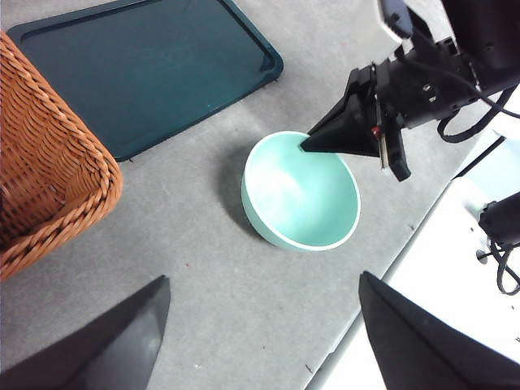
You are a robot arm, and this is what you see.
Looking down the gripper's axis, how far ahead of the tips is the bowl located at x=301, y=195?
~272 millimetres

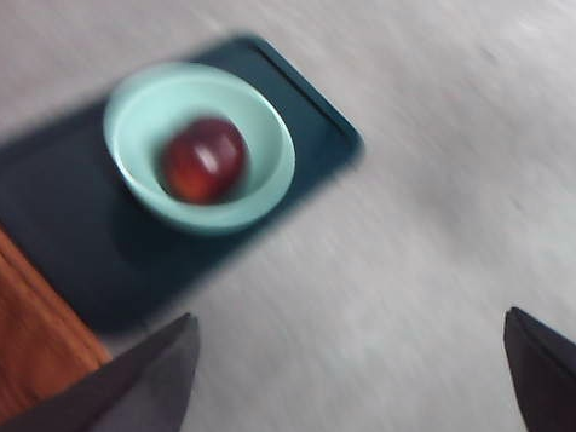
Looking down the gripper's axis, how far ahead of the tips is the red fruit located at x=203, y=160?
~253 millimetres

